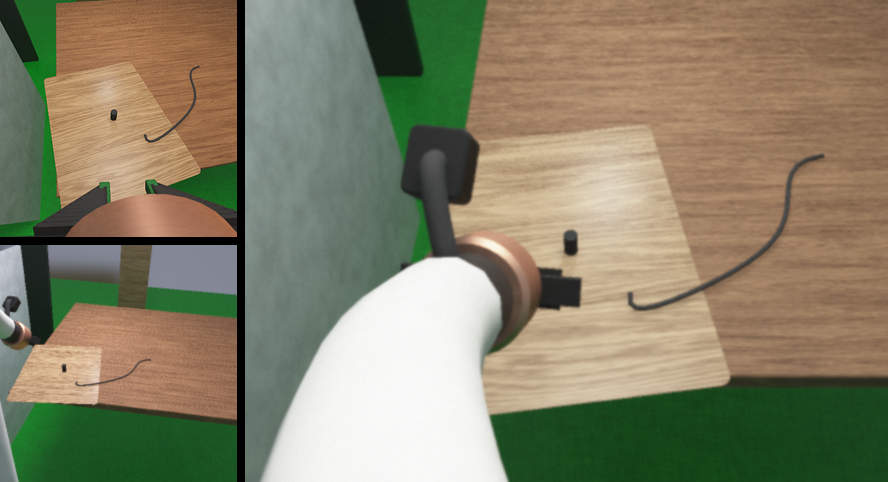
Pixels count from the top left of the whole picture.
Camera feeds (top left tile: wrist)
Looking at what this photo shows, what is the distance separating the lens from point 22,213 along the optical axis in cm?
76.5

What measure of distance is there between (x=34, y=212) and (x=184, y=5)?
1567mm

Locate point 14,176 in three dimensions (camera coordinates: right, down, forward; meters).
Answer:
(-0.559, 0.311, 0.734)

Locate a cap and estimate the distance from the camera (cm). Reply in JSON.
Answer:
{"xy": [113, 114], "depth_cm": 39.2}

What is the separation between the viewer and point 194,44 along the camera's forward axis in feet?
2.171

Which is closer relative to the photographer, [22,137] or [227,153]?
[227,153]

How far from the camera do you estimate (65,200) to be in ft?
0.981

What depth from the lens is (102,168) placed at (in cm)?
34.2

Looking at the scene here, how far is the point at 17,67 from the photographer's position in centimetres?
95.3

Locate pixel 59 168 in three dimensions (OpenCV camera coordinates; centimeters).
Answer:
(-14.0, 11.7, 33.3)

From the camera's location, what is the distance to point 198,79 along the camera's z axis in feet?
1.777

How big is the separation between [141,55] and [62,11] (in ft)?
1.757

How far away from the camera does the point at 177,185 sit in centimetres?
118.6

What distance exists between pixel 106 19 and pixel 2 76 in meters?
0.645

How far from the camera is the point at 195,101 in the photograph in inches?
19.06

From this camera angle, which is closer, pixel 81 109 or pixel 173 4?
pixel 81 109

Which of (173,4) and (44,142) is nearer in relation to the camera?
(173,4)

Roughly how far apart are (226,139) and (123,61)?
40.9 centimetres
